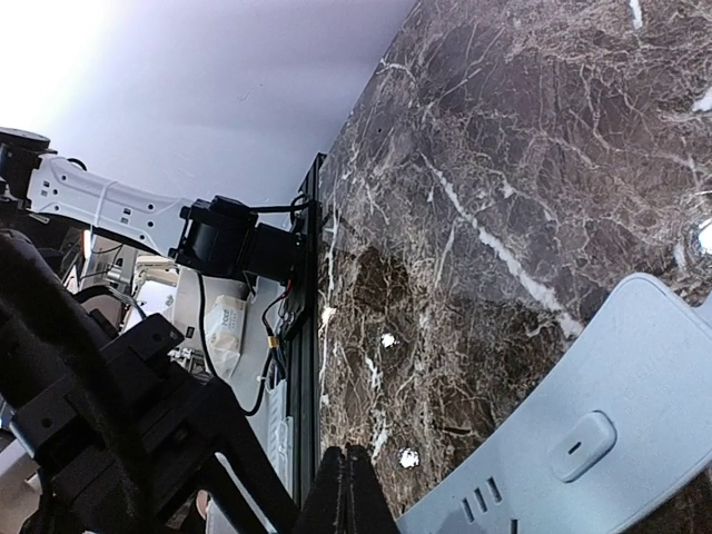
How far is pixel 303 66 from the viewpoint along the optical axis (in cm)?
48.4

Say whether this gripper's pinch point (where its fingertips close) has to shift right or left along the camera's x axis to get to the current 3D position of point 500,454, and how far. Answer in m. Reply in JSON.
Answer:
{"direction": "right", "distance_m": 0.042}

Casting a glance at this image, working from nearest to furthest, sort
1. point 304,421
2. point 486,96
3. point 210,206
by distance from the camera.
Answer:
point 486,96
point 304,421
point 210,206

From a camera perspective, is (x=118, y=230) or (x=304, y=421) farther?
(x=118, y=230)

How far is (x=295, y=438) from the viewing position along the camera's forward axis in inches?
12.53

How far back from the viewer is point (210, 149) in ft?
1.920

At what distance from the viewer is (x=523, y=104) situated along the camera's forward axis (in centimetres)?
17.2

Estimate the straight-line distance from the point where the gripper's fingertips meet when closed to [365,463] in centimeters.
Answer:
1.4

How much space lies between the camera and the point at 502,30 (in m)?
0.205

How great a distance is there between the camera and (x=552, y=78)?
0.155m

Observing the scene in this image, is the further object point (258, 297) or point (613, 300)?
point (258, 297)

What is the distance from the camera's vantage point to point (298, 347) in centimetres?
38.7

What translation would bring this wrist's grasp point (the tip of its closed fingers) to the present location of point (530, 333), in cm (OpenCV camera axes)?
(7.1, -2.7, 4.0)

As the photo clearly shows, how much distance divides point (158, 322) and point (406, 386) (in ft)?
0.443

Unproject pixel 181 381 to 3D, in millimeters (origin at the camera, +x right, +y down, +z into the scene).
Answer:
(-54, 37, 114)

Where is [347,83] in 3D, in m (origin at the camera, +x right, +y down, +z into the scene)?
(0.003, -0.262, 0.502)

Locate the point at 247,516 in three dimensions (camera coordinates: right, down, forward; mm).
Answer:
(-43, 109, 139)

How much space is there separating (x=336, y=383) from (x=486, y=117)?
21.0 cm

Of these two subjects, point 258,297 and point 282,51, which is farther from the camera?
point 258,297

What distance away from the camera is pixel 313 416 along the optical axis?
0.300m

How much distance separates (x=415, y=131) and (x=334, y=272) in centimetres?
15.0

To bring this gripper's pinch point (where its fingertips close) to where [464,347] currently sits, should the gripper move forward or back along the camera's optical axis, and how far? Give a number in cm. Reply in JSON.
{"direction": "forward", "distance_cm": 7.3}

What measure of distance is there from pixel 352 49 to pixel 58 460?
530 mm

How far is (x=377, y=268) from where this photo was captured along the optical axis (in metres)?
0.276

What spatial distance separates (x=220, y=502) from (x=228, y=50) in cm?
53.1

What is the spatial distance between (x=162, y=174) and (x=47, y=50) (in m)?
0.310

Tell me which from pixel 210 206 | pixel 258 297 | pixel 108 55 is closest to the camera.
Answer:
pixel 210 206
